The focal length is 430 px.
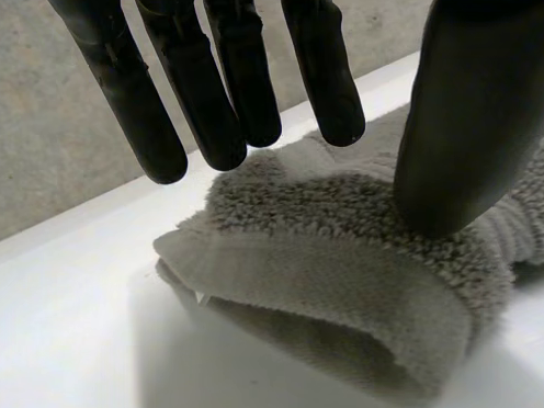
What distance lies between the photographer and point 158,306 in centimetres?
20.9

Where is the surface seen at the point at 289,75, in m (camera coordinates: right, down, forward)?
(0.027, -0.198, 0.656)

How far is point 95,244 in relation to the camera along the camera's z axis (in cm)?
36.2

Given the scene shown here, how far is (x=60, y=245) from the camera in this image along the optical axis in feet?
1.339

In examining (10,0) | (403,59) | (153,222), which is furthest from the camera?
(403,59)

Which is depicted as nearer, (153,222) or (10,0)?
(153,222)

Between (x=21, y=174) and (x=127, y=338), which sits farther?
(x=21, y=174)

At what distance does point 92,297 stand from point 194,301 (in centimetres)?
8.6

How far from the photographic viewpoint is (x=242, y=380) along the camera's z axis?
141 millimetres

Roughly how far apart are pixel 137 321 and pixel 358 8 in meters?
0.626

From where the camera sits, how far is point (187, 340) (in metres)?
0.173

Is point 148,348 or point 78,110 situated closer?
point 148,348

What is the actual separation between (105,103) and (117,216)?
22.9cm

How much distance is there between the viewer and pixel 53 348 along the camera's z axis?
21.3 cm

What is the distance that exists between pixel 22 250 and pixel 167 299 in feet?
1.033

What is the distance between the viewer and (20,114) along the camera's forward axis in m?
0.554

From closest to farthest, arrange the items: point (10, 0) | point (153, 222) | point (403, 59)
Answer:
point (153, 222), point (10, 0), point (403, 59)

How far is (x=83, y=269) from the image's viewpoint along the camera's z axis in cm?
30.7

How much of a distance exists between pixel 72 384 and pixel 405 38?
706 mm

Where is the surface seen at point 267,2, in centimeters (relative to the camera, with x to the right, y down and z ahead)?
(-0.7, -29.5, 62.2)

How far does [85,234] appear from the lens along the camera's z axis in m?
0.406

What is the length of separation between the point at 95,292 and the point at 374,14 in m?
0.617

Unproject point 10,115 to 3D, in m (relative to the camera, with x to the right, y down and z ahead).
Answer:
(-0.324, -0.110, 0.551)
